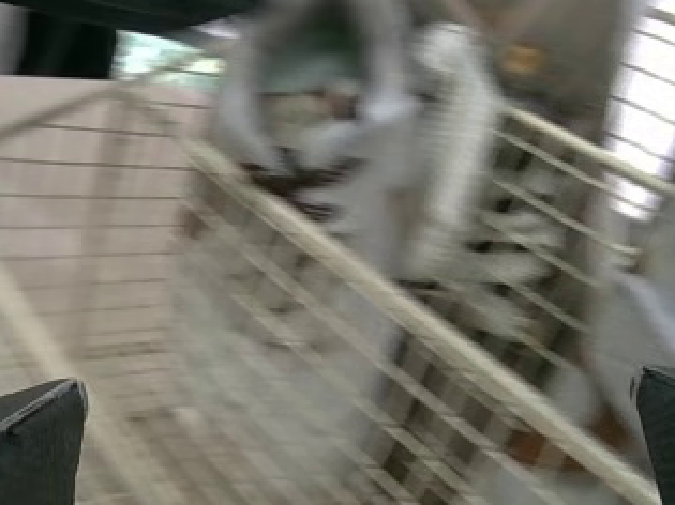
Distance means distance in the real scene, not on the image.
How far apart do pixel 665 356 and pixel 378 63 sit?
11.9 centimetres

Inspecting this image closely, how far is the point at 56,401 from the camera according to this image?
9.0 centimetres

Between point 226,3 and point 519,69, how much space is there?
3.29 inches

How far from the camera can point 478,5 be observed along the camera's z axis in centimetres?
25.5

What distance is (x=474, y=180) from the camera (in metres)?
0.231

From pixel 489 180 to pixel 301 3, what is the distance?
0.072 m

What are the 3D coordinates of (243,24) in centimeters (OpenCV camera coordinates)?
(-2.7, -6.3, 23.5)

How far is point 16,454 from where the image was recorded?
76 mm

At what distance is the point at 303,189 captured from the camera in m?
0.233

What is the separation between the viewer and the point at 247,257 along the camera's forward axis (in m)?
0.244

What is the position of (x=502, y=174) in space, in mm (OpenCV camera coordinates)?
(45, -21, 238)

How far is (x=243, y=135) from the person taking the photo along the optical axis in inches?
9.18

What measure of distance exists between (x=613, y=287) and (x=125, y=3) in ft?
0.447

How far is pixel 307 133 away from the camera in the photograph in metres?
0.234

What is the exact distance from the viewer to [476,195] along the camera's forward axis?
0.233m

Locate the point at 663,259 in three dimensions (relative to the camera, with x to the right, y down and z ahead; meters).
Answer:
(0.061, 0.002, 0.160)
